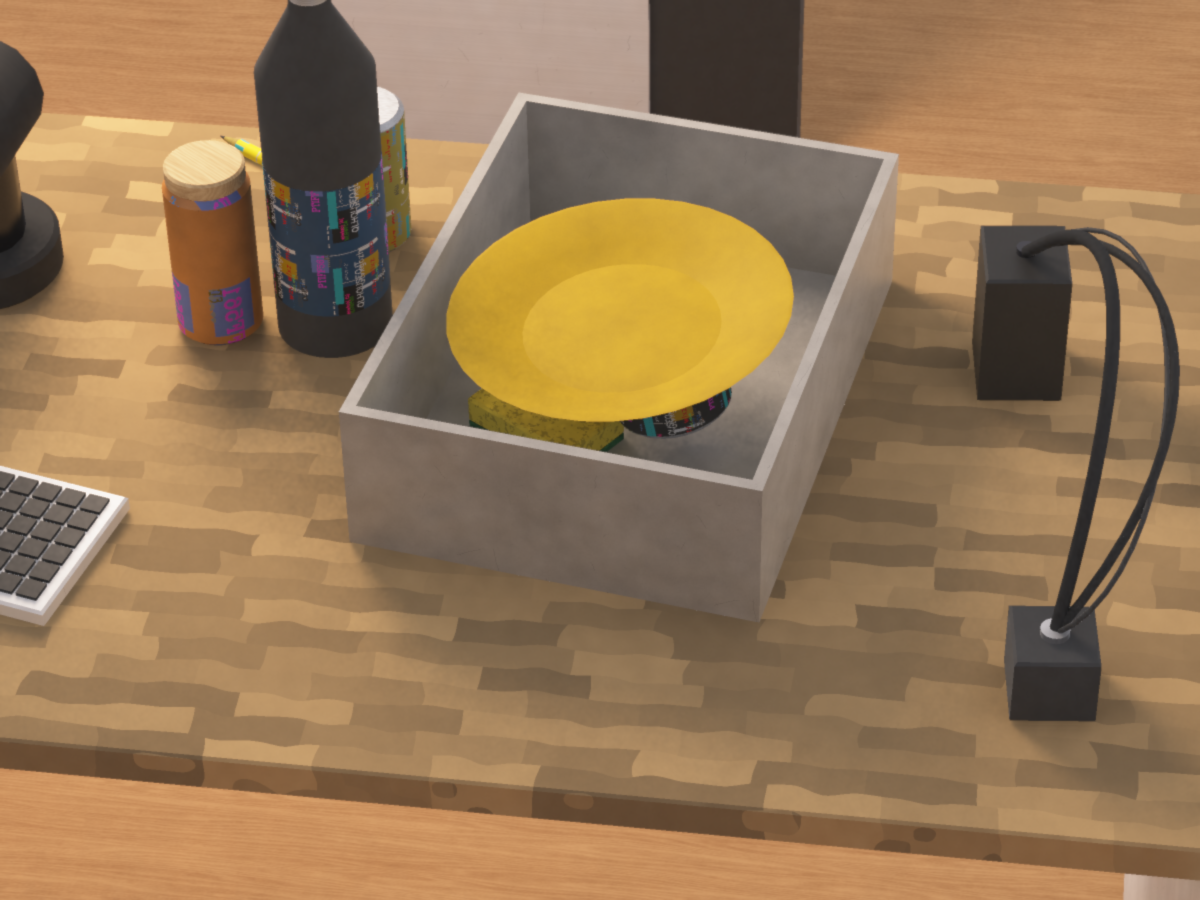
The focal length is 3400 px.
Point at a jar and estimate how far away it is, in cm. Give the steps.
Location: (212, 242)
Edge pixels: (201, 141), (222, 344)
Apparent size = sqrt((222 - 201)^2 + (344 - 141)^2) = 204 px
Real size ≈ 15.8 cm
Depth = focal length * real size / apparent size = 3400 * 15.8 / 204 = 263.3 cm
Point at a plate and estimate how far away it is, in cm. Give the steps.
Location: (619, 310)
Edge pixels: (447, 329), (792, 290)
Apparent size = sqrt((792 - 447)^2 + (329 - 290)^2) = 347 px
Real size ≈ 24.7 cm
Depth = focal length * real size / apparent size = 3400 * 24.7 / 347 = 242.0 cm
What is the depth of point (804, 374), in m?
2.350
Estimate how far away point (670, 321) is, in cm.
243.5
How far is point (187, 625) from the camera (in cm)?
234.1
